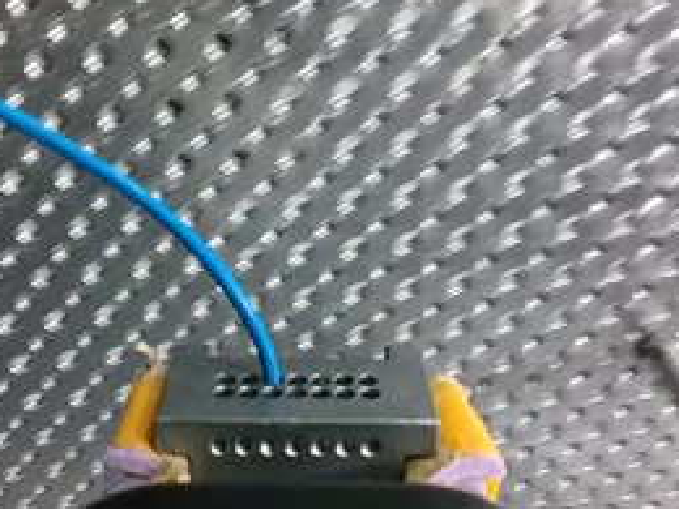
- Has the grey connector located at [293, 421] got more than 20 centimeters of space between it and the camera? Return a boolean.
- False
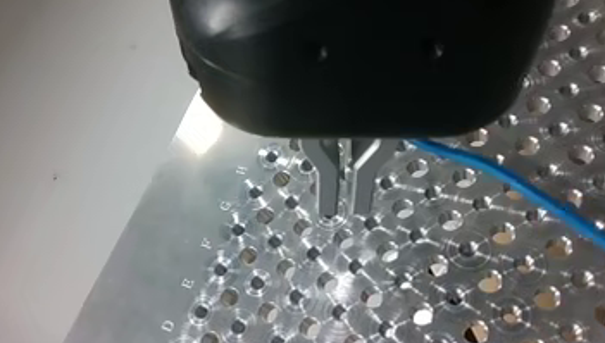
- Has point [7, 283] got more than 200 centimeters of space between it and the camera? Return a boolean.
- False
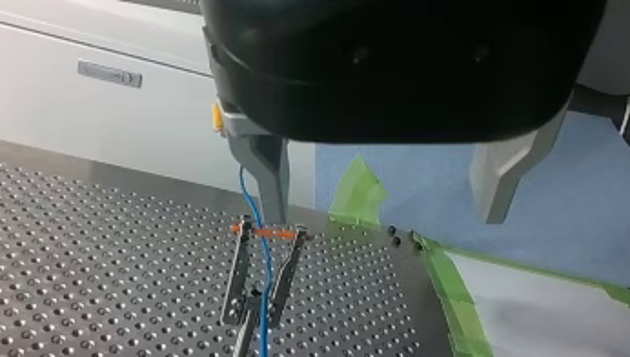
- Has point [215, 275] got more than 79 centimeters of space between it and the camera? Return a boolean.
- False
